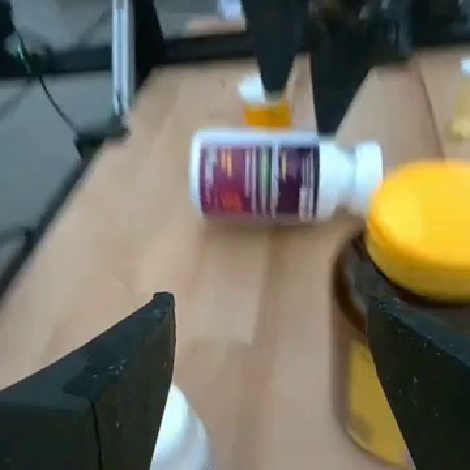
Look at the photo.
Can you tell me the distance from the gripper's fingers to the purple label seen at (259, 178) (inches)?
6.9 in from the fingertips.

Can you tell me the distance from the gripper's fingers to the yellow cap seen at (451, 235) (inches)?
2.1 in from the fingertips.

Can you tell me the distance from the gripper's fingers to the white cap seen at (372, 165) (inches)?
7.8 in from the fingertips.

